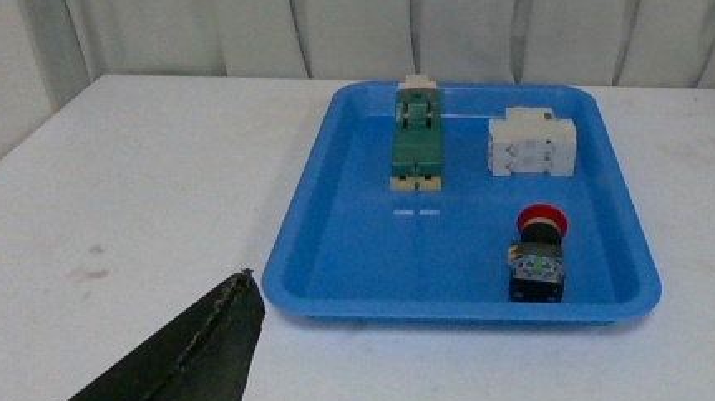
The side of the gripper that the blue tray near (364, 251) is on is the left.
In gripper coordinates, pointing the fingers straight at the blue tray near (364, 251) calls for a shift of 79 millimetres left and 257 millimetres down.
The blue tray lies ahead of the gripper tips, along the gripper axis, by 319 millimetres.
